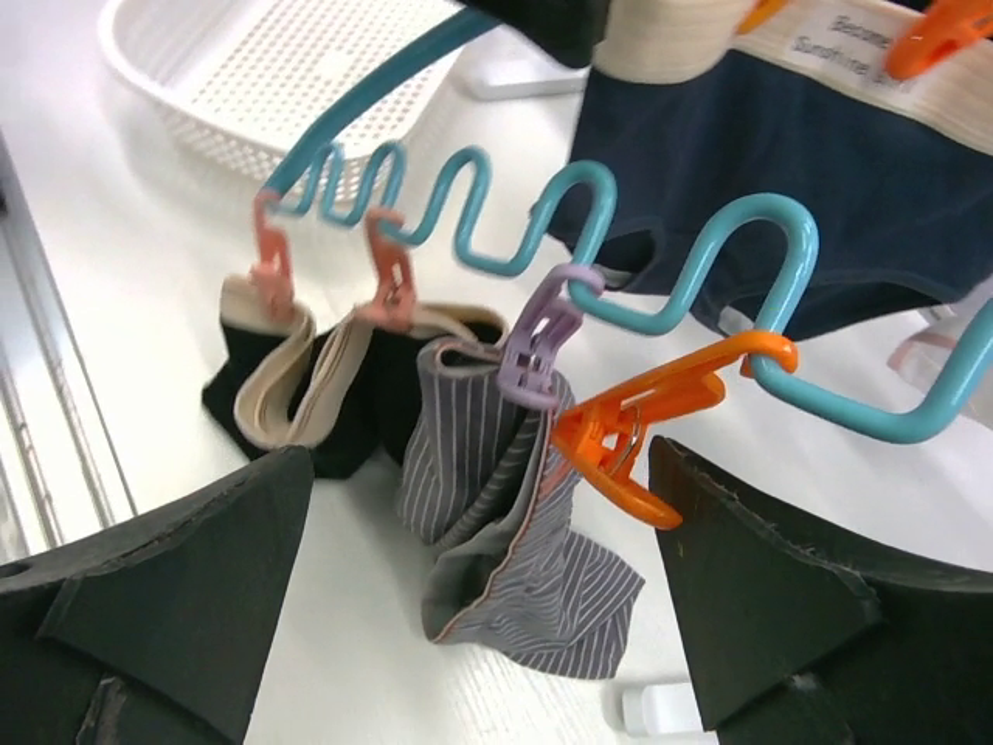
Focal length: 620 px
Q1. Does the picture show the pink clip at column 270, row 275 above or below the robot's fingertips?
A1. above

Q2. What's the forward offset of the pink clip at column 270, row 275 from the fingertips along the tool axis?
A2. approximately 15.4 cm

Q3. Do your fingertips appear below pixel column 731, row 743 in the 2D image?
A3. no

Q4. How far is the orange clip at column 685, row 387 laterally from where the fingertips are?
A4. 4.2 cm to the right

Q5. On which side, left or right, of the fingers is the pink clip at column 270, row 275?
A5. left

